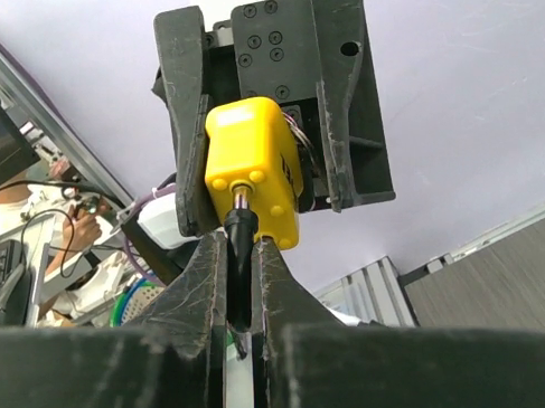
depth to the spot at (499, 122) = 72.3 cm
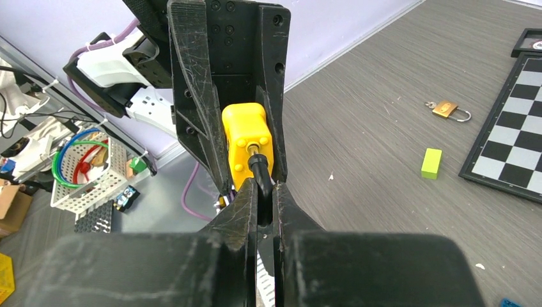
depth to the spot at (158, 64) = 29.4 cm
